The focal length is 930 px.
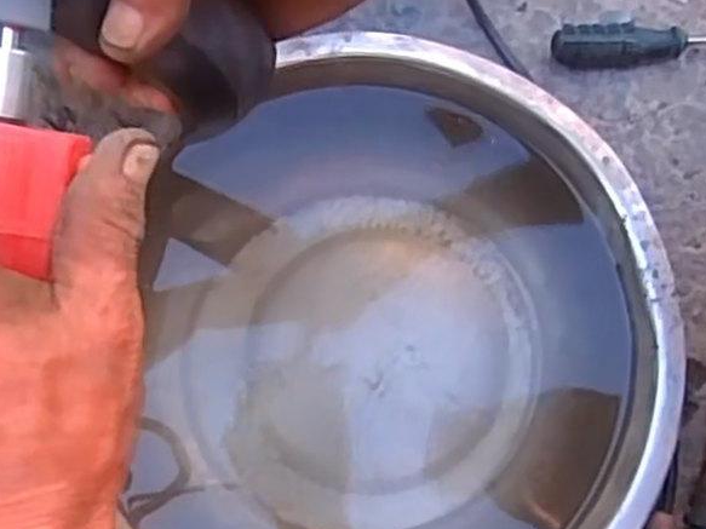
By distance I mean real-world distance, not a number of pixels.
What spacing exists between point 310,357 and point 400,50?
0.666ft

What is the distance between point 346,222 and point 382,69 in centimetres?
10.4

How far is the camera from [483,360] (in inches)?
23.26

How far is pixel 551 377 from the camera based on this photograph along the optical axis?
1.895 feet

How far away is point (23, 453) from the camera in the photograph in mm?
243

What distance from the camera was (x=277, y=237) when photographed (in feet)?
2.04

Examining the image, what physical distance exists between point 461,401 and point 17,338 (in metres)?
0.38

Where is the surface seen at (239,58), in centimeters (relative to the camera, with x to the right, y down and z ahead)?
(-4.2, -7.6, 34.6)

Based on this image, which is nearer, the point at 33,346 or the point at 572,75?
the point at 33,346

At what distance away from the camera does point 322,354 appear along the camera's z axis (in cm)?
60.4

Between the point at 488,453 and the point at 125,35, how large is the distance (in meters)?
0.37

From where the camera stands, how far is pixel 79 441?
0.25m

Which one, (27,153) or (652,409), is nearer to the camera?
(27,153)

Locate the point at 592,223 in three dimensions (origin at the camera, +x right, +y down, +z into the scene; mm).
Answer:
(148, -25, 560)

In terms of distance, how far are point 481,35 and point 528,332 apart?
0.23 m

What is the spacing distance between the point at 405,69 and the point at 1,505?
394 mm

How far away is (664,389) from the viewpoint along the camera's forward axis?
50.6 centimetres

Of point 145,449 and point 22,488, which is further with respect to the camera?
point 145,449

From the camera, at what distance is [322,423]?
595 millimetres

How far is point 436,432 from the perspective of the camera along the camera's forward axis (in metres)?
0.59

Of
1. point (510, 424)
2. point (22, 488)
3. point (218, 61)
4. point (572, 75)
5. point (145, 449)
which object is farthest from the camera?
point (145, 449)

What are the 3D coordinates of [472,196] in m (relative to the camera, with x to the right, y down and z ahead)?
(0.105, -0.059, 0.800)

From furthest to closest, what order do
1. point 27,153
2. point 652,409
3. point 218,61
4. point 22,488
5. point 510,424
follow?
point 510,424 → point 652,409 → point 218,61 → point 27,153 → point 22,488
